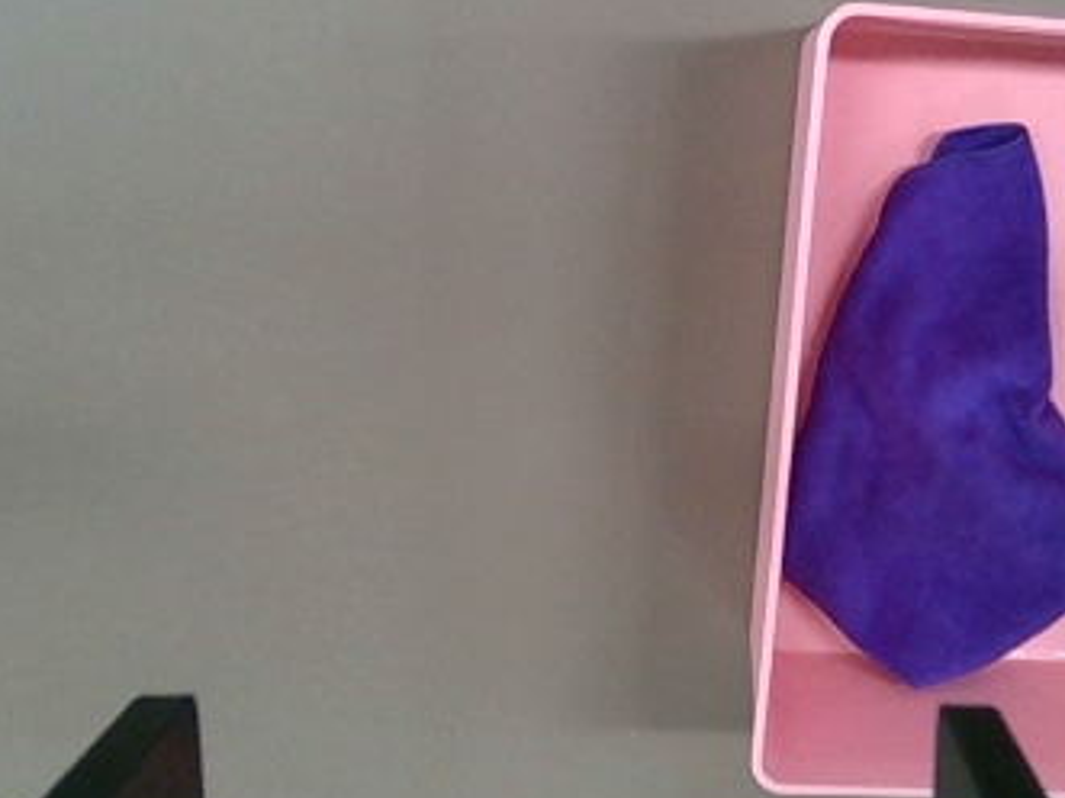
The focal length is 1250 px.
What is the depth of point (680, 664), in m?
0.612
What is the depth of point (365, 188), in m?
0.552
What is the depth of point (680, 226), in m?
0.563
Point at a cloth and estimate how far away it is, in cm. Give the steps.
Position in the image: (944, 436)
Endpoints: (881, 213), (967, 674)
Size in pixels = sqrt((967 - 881)^2 + (674 - 213)^2) = 469 px
Real size: about 22.2 cm
Distance = focal length * real size / size in pixels = 1250 * 22.2 / 469 = 59.2 cm
